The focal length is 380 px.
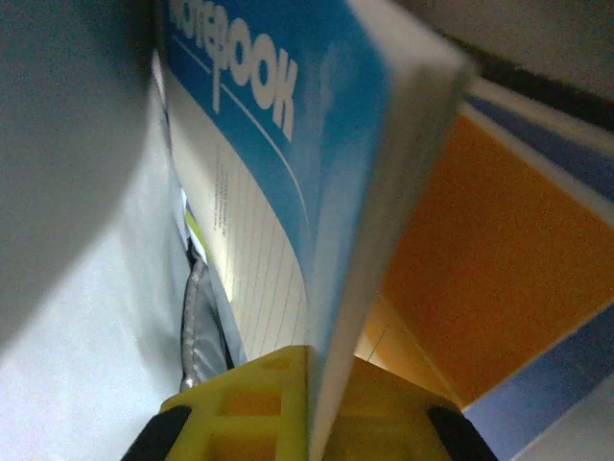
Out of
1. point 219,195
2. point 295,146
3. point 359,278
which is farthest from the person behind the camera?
point 219,195

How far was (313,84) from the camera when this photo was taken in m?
0.071

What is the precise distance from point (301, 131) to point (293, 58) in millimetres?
15

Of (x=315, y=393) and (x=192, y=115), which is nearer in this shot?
(x=315, y=393)

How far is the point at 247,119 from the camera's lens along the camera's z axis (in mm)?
105

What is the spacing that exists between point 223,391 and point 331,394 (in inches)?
0.79

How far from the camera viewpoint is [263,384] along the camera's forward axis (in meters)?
0.072

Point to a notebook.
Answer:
[278,173]

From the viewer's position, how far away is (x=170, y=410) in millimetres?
63

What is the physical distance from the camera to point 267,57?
0.087 metres

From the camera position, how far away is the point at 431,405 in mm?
64

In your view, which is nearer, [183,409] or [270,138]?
[183,409]

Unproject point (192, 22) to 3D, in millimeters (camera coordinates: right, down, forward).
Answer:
(-36, -67, 120)

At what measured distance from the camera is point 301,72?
0.076m

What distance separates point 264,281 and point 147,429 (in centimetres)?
7.3

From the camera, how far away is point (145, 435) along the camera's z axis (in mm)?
56

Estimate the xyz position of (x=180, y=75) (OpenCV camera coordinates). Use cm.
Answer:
(-4.8, -6.0, 14.5)
